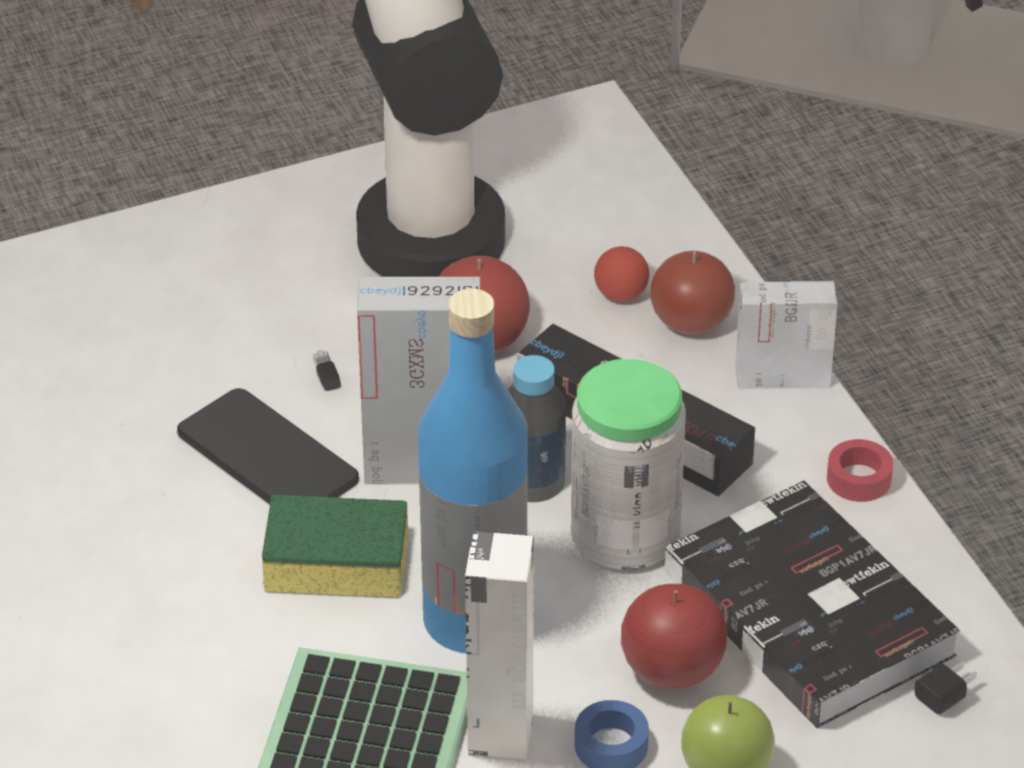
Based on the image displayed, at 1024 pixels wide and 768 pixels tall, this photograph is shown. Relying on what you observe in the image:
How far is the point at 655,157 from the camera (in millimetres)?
2812

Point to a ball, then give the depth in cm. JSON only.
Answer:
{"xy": [621, 273], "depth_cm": 264.3}

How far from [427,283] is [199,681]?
332mm

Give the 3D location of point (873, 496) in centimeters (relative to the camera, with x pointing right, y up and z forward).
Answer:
(27.2, -8.5, 250.1)

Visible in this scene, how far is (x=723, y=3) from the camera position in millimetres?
4195

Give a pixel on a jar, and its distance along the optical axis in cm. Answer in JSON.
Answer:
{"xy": [627, 463], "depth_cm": 237.0}

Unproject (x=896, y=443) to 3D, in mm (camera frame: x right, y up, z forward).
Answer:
(418, -65, 3608)

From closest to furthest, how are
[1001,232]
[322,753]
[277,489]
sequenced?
[322,753] < [277,489] < [1001,232]

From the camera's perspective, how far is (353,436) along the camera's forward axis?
8.389ft

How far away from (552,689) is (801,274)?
1525 mm

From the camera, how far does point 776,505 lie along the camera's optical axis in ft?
8.078

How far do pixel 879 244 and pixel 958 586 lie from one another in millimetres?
1456

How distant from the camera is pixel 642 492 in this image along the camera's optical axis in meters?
2.391

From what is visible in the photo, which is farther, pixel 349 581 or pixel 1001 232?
pixel 1001 232

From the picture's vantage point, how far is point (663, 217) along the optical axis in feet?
9.031

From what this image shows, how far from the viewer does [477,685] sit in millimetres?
2267

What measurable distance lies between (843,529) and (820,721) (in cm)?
17.1

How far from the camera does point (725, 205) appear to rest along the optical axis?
12.828ft

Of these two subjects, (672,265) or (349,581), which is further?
(672,265)
